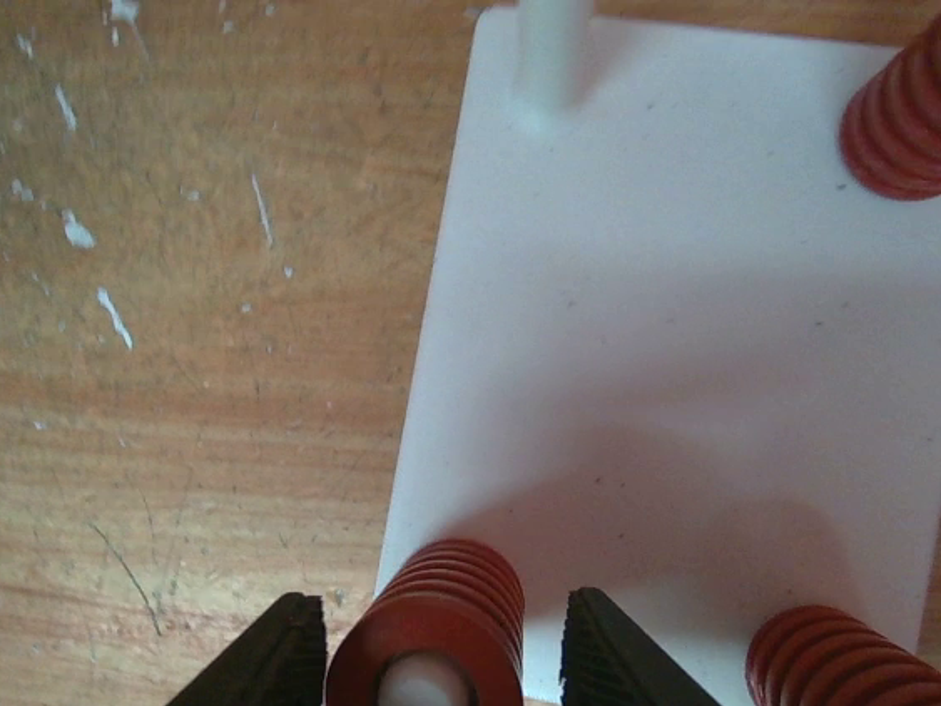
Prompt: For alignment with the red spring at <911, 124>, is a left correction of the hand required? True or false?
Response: False.

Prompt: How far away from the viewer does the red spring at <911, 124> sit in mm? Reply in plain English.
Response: The scene depth at the red spring at <911, 124> is 120 millimetres.

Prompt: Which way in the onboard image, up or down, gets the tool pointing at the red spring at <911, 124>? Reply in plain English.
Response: As shown by the wrist cam, the gripper reaches the red spring at <911, 124> in aim by moving up.

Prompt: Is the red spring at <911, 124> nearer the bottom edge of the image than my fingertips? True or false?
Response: False.

